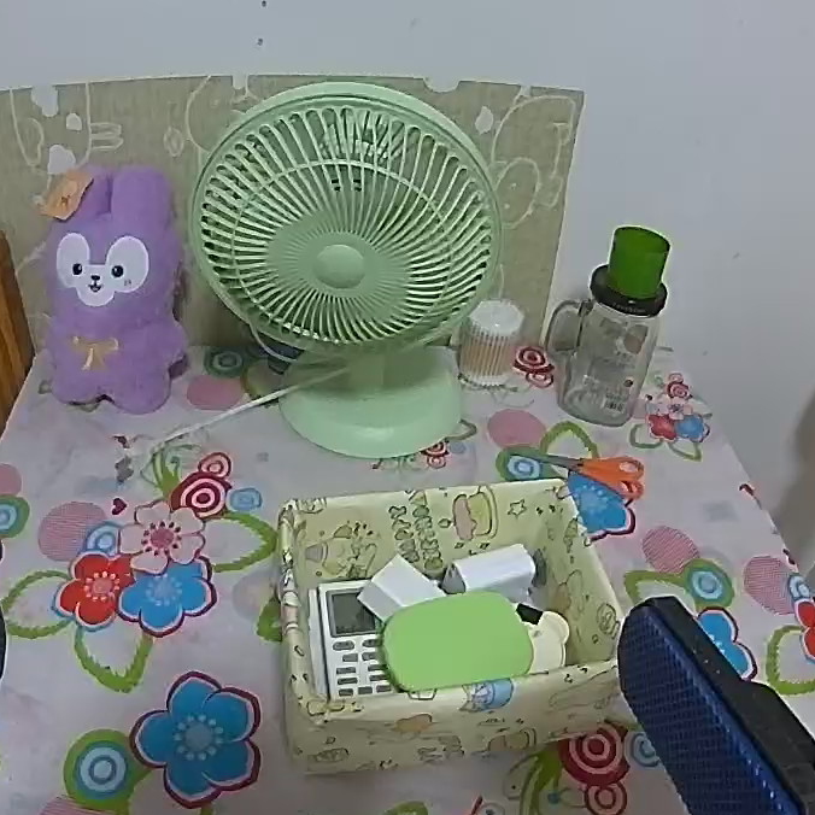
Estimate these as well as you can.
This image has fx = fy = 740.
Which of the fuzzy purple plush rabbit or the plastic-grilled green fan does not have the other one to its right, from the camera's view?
The plastic-grilled green fan.
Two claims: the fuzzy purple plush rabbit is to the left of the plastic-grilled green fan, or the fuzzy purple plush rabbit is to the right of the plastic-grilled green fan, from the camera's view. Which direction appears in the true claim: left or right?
Left.
